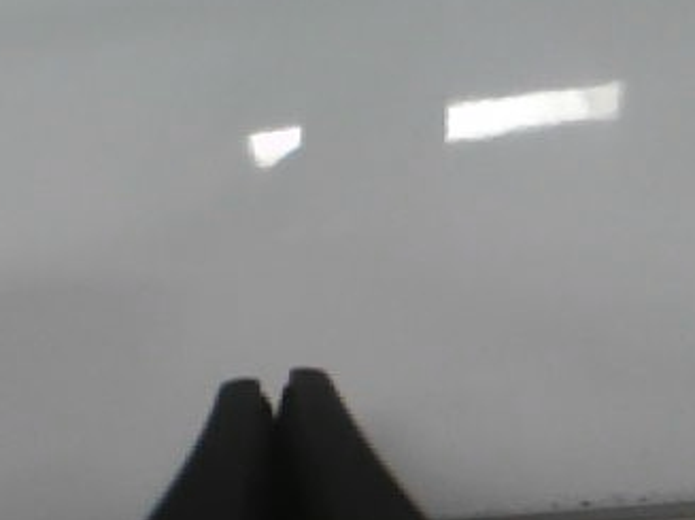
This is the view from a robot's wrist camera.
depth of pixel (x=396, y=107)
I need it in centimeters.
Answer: 16.7 cm
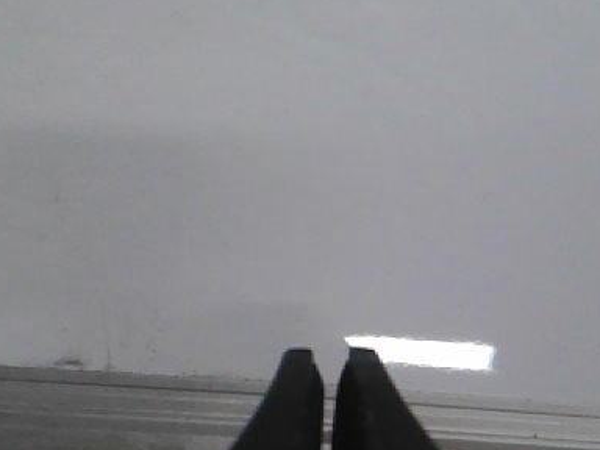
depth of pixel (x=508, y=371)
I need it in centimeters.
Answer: 17.9 cm
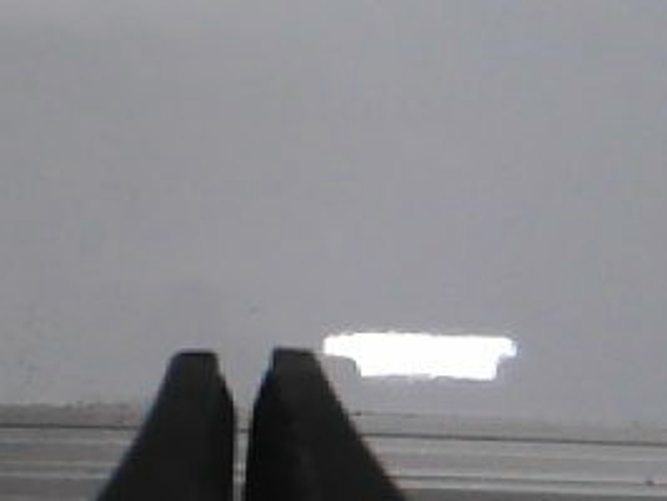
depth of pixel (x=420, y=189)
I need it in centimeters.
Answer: 18.3 cm
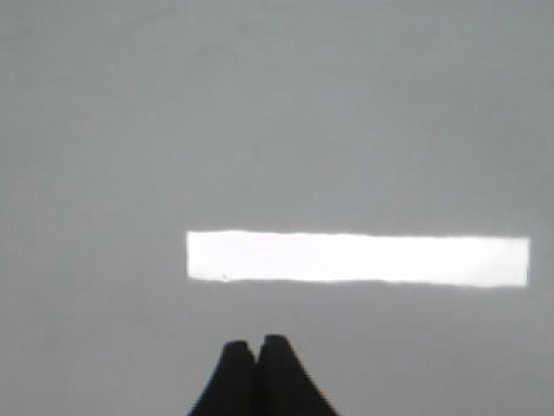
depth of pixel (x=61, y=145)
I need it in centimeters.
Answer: 36.4 cm
